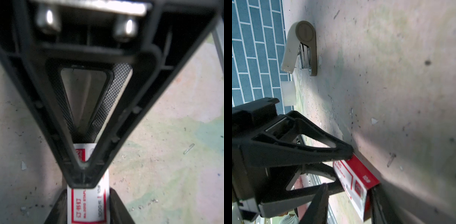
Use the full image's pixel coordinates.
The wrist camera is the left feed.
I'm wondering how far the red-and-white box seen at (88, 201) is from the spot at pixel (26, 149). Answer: About 2.5in
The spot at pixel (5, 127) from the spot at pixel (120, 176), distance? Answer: About 4.1in
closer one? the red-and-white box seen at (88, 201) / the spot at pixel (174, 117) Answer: The red-and-white box seen at (88, 201)
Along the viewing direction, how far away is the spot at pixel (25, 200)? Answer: About 3.2in
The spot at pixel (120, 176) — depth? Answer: About 4.0in
